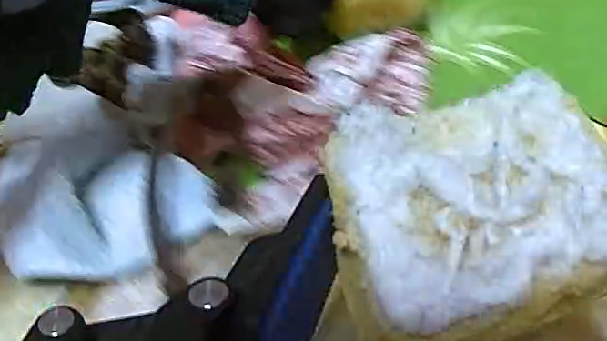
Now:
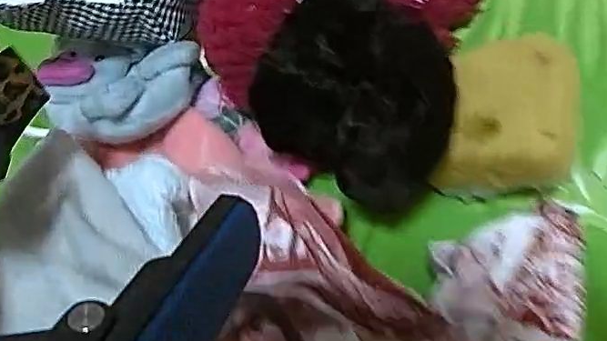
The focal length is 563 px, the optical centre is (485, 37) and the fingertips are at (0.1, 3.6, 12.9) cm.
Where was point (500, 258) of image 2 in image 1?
[361, 59]
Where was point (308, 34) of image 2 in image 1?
out of view
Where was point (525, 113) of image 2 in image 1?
out of view
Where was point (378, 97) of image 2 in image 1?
out of view
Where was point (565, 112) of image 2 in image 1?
out of view
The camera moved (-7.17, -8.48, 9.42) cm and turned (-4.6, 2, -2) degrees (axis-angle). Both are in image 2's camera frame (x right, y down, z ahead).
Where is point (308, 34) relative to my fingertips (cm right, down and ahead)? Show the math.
In image 1: out of view, so can't triangulate
Depth by eye ≈ 19.3 cm
Right of the camera ≈ -6.3 cm
Down from the camera ≈ -0.1 cm
From the fingertips = (right, down, depth) - fingertips = (-6.3, -0.1, 19.3) - (0.1, 3.6, 12.9) = (-6.4, -3.7, 6.4) cm
Between the fingers? no
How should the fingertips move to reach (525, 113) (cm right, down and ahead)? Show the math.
In image 1: out of view, so can't triangulate
Depth by eye ≈ 19.0 cm
Right of the camera = (x - centre x) · depth / focal length = (525 - 485) · 19.0 / 563 = 1.3 cm
Down from the camera = (y - centre y) · depth / focal length = (113 - 37) · 19.0 / 563 = 2.6 cm
From the fingertips = (right, down, depth) - fingertips = (1.3, 2.6, 19.0) - (0.1, 3.6, 12.9) = (1.2, -1.0, 6.1) cm
Between the fingers? no
